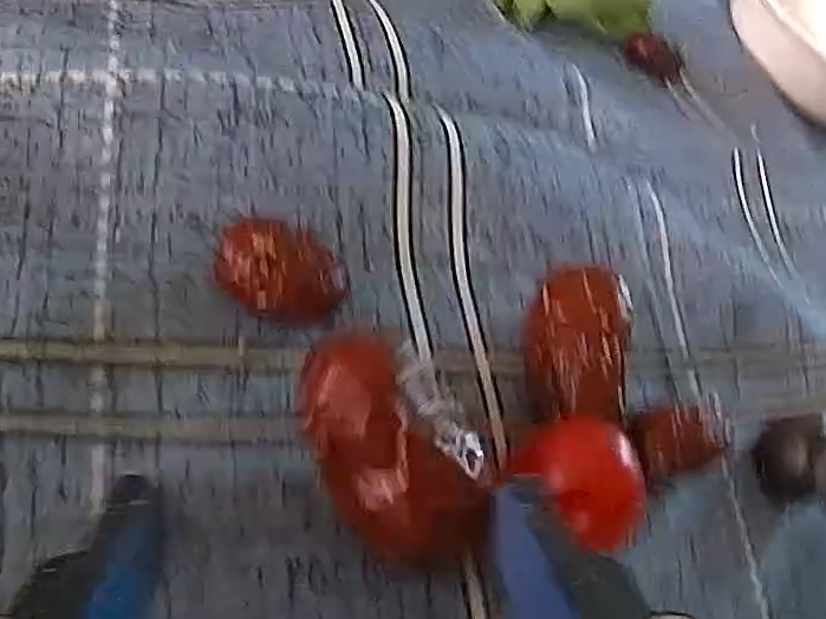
(1) If the photo were read like a map with north at the top, which of the wrinkled date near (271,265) or the red cherry tomato near (585,467) would be further south?
[1] the wrinkled date [2] the red cherry tomato
Solution: 2
(2) From the camera's view, which way should the wrinkled date not be slid if it is meant to get closer to the red cherry tomato near (585,467) sideways: left or right?
[1] right [2] left
Solution: 2
(3) If the wrinkled date and the red cherry tomato near (585,467) were packed in a box in reverse order from how the photo shows them, which side would the wrinkled date be on, right or left?
[1] right [2] left
Solution: 1
(4) In a NumPy image array indexed as img[row, col] with row 0 at the top, is the row index of the wrinkled date larger than that of the red cherry tomato near (585,467)?
[1] no [2] yes
Solution: 1
